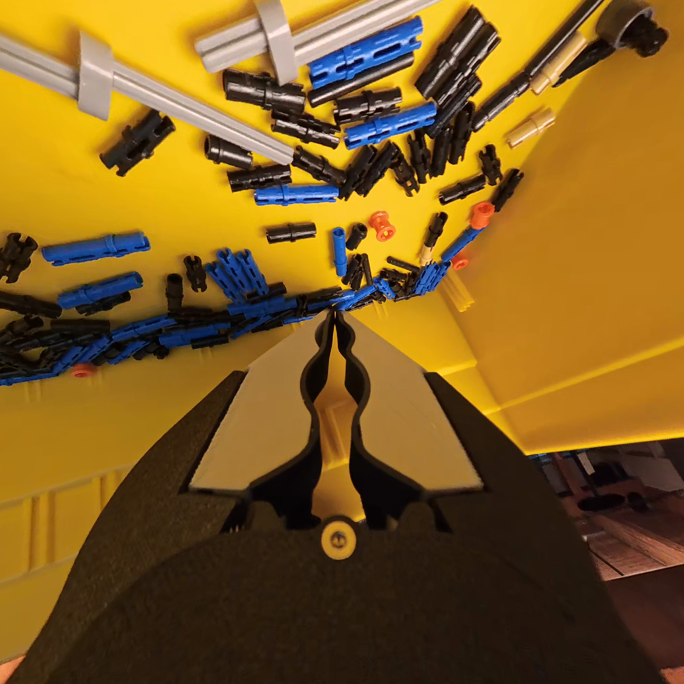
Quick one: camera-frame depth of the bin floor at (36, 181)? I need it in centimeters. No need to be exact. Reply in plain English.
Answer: The bin floor at (36, 181) is at a depth of 6 cm.
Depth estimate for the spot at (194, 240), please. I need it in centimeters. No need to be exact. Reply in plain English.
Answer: The spot at (194, 240) is at a depth of 9 cm.
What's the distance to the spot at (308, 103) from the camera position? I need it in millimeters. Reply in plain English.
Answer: The spot at (308, 103) lies at roughly 69 mm from the camera.
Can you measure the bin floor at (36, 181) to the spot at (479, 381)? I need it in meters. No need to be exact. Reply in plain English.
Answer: The spot at (479, 381) lies at a distance from the bin floor at (36, 181) of about 0.18 m.
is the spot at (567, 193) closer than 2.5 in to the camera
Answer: no
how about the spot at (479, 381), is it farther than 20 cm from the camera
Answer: no
